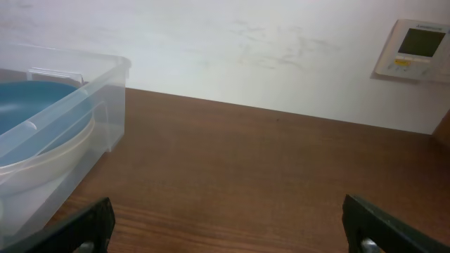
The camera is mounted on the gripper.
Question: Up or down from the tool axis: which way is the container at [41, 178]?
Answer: down

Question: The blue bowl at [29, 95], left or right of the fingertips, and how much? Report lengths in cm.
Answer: 32.2 centimeters to the left

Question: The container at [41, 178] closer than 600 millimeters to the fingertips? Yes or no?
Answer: yes

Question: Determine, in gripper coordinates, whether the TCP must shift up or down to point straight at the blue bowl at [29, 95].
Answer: down

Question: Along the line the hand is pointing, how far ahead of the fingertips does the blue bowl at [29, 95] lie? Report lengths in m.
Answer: ~0.285 meters

